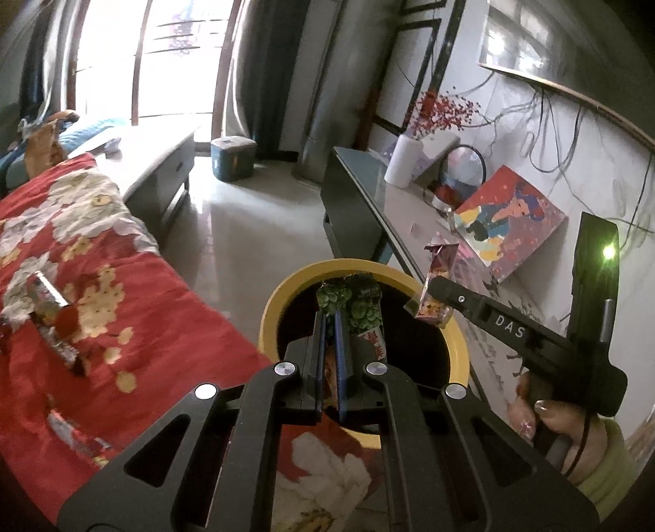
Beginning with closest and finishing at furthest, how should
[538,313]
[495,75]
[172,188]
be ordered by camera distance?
[538,313] < [495,75] < [172,188]

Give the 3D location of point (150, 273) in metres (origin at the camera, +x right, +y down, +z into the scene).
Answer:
(-0.169, 0.013, 0.198)

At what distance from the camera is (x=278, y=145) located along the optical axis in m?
1.853

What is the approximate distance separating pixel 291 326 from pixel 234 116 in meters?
1.764

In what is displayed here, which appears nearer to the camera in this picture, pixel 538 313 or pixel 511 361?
pixel 511 361

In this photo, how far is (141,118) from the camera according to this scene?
1524 millimetres

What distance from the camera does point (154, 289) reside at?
18.7 centimetres

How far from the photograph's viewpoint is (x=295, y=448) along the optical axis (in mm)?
127

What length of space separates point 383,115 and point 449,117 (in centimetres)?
89.6

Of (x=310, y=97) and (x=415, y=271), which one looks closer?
(x=415, y=271)

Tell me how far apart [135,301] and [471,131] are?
3.613ft

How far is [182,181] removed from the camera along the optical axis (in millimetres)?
1127

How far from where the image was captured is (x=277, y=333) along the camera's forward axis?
274 millimetres

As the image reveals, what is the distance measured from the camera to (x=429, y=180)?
0.984 meters

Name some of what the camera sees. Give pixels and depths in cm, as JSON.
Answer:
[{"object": "red floral blanket", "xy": [135, 287], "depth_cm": 17.9}, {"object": "packet", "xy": [440, 265], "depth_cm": 21.2}, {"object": "green snack wrapper", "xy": [360, 311], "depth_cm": 14.4}, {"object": "teal box", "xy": [231, 158], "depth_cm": 144.4}, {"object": "grey cabinet", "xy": [164, 163], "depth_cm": 80.8}]

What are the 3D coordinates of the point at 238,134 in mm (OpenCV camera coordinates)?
(-661, -940, 1619)

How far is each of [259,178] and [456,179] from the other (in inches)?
51.38

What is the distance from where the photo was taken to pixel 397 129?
132.2cm
